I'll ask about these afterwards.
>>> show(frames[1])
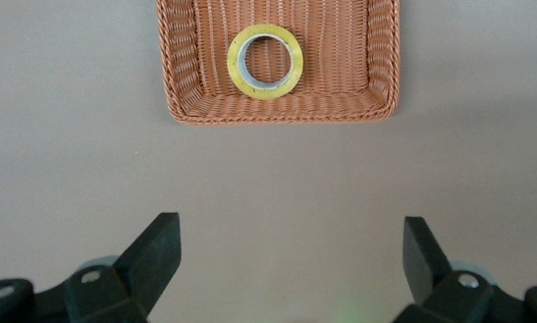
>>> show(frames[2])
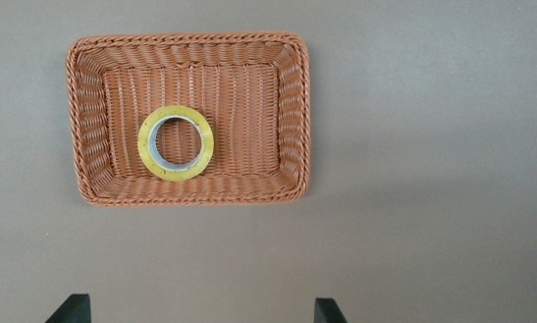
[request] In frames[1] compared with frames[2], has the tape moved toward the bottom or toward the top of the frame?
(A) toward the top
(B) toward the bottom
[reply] A
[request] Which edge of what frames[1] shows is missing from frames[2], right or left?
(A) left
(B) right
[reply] A
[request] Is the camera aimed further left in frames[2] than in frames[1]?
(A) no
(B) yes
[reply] A
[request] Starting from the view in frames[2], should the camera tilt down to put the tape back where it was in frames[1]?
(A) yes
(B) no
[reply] A
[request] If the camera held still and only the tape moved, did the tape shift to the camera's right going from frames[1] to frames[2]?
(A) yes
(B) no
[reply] B
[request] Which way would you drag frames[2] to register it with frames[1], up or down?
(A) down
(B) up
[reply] B
